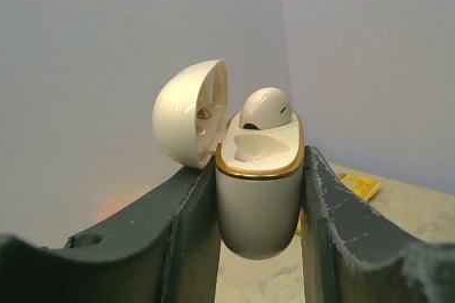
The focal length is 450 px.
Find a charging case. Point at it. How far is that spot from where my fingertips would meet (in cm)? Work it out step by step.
Where the fingertips would meet: pixel (262, 160), depth: about 14.8 cm
Charging case: pixel (258, 162), depth: about 11.3 cm
Forward = object depth - fingertip depth = 11.3 - 14.8 = -3.5 cm
Right of the fingertips: about 0.1 cm
Down from the fingertips: about -0.5 cm
Straight-line distance = sqrt(forward^2 + right^2 + down^2) = sqrt((-3.5)^2 + 0.1^2 + (-0.5)^2) = 3.5 cm
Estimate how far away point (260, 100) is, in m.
0.136
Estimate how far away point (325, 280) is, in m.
0.063
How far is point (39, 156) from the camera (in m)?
0.593
